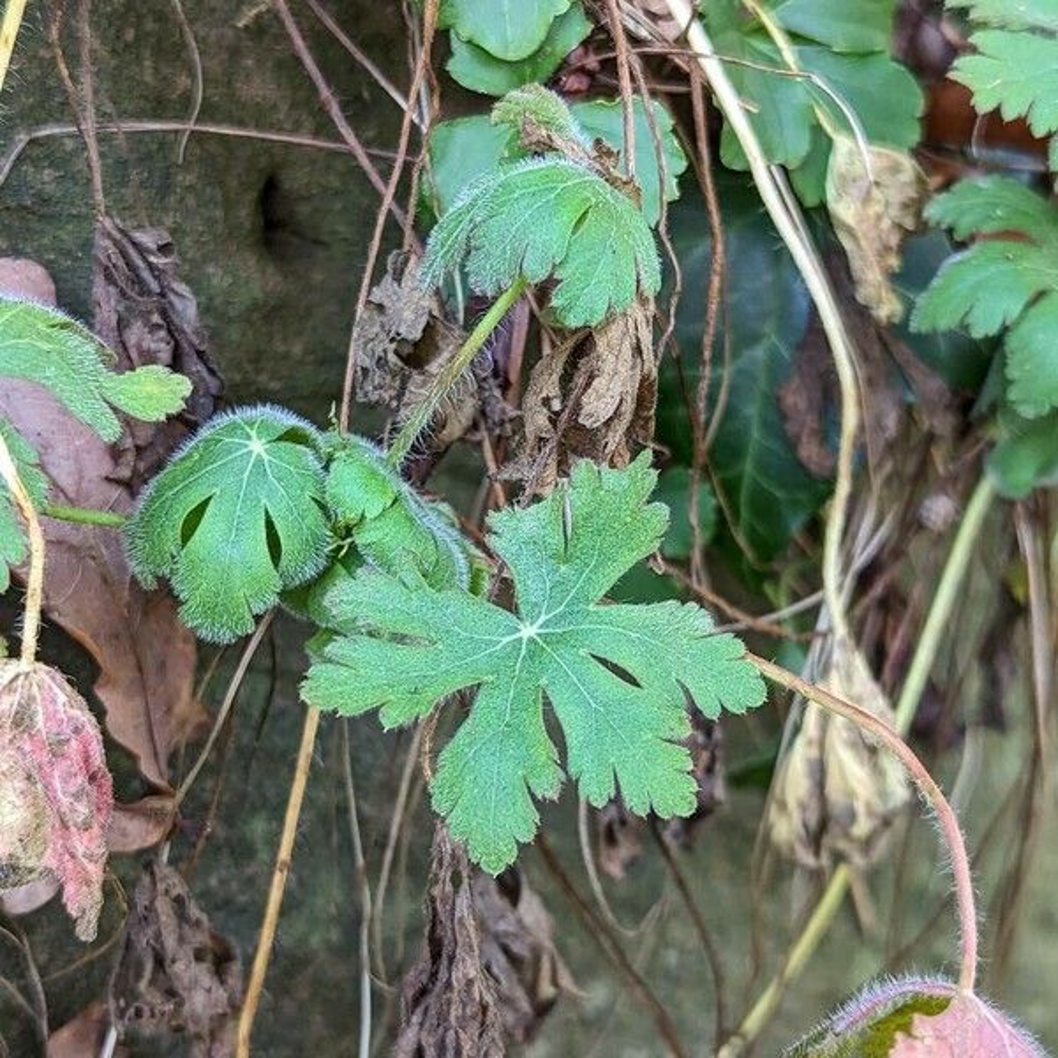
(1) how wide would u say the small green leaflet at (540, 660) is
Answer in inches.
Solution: Roughly 2 in.
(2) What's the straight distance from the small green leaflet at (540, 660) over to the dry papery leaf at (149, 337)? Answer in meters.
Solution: Roughly 0.07 m.
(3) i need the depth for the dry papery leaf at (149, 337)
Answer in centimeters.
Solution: Roughly 27 cm.
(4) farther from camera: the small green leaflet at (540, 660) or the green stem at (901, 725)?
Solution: The green stem.
